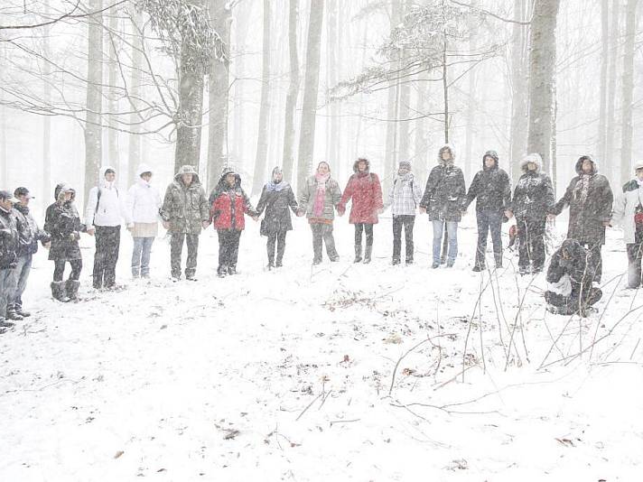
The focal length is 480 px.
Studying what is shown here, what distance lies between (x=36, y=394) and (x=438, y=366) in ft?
12.4

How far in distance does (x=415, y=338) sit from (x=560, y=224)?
12.2 metres

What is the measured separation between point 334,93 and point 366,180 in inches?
188

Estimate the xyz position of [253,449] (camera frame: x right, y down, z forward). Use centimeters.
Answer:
(-48, 148, 340)

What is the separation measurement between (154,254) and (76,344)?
635 centimetres

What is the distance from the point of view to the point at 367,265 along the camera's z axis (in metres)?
8.66

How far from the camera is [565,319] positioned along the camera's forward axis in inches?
216

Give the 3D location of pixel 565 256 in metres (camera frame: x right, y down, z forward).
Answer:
(2.90, 0.19, 5.65)

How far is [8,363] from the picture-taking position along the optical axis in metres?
5.45

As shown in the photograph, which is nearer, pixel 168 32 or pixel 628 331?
pixel 628 331

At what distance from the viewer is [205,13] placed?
9369 millimetres

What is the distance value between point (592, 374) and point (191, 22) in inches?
336

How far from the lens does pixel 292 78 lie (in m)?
16.5

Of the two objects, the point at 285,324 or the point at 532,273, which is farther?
the point at 532,273

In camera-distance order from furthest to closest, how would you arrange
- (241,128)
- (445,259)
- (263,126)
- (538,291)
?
(241,128)
(263,126)
(445,259)
(538,291)

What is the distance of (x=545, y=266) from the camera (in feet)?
26.4

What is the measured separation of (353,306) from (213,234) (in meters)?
8.26

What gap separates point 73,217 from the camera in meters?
7.82

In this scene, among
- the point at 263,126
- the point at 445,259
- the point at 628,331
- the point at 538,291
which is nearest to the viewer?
the point at 628,331

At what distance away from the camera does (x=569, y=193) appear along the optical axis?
23.9 feet

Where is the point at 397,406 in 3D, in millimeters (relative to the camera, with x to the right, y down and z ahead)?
(596, 1294, 3726)

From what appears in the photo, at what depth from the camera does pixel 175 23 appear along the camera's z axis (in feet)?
29.2
